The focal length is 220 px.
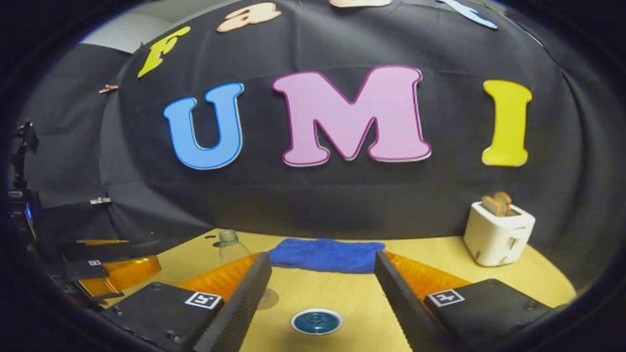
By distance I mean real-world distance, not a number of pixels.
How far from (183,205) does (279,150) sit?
1.726 ft

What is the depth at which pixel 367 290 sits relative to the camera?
399 millimetres

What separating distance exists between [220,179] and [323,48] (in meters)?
0.59

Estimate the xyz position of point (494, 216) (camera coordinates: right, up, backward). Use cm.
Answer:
(43.7, -11.0, -35.8)

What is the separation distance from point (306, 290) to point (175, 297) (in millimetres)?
448

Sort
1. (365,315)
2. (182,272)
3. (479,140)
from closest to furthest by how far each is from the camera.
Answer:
1. (365,315)
2. (479,140)
3. (182,272)

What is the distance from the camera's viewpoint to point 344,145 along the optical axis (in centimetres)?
54.7

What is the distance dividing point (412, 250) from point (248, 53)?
90.4 centimetres

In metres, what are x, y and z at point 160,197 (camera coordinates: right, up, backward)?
(-0.697, -0.104, -0.772)

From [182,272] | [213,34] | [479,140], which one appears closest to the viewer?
[479,140]

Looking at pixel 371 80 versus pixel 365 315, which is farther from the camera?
pixel 371 80

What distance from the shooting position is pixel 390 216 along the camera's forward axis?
562 mm

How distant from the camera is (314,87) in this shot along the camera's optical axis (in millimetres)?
546

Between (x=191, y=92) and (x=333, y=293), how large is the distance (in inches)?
33.18

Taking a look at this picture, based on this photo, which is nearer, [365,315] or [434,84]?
[365,315]

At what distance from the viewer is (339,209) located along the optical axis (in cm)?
60.1

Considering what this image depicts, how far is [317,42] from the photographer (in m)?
0.53

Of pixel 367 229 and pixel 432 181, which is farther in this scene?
pixel 367 229

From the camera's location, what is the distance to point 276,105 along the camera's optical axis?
1.936 feet

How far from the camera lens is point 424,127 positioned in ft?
1.56

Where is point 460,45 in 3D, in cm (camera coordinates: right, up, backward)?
(43.7, 45.2, -39.1)

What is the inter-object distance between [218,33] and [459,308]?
985 mm

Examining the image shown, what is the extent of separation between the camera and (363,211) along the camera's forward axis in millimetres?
581
